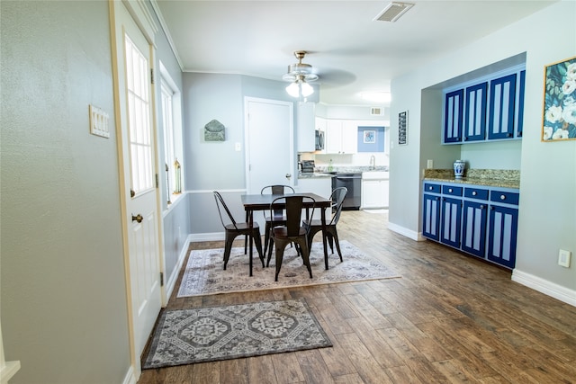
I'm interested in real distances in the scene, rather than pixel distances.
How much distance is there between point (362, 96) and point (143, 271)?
5647mm

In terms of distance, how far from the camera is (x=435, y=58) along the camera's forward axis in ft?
13.2

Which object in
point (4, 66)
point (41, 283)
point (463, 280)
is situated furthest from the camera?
point (463, 280)

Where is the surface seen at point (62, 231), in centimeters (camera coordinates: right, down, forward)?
(-71, 12, 100)

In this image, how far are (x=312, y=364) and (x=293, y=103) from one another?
409 centimetres

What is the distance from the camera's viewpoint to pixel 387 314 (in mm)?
2441

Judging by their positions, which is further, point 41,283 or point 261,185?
point 261,185

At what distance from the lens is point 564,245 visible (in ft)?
8.73

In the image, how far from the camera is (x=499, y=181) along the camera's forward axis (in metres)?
3.70

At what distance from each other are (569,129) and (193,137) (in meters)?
4.11

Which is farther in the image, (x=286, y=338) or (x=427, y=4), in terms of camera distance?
(x=427, y=4)

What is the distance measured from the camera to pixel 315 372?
1774mm

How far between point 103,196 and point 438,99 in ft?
14.5

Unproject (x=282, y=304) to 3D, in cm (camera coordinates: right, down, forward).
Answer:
(-5, 92, 260)

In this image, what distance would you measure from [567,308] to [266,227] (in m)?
2.84

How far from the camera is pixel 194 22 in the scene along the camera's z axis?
2936mm

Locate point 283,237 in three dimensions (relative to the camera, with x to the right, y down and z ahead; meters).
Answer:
(-0.04, 0.45, 3.07)

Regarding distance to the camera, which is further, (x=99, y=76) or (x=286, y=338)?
(x=286, y=338)

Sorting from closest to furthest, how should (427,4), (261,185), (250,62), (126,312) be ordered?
(126,312) < (427,4) < (250,62) < (261,185)

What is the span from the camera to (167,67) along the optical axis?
323 centimetres

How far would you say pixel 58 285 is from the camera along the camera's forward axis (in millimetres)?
959

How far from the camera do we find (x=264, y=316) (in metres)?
2.40

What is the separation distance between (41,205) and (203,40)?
296 cm
